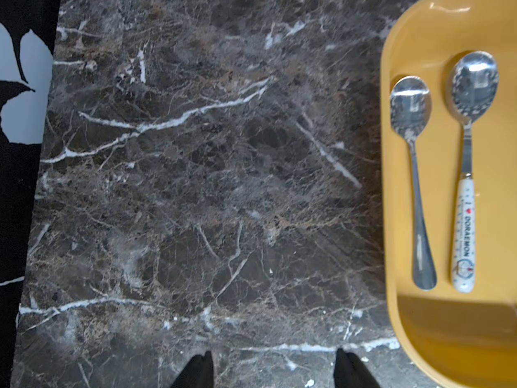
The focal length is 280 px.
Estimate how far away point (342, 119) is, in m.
0.260
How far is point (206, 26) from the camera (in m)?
0.306
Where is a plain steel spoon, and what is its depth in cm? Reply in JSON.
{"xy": [409, 98], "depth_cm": 22.6}
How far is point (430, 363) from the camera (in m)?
0.168
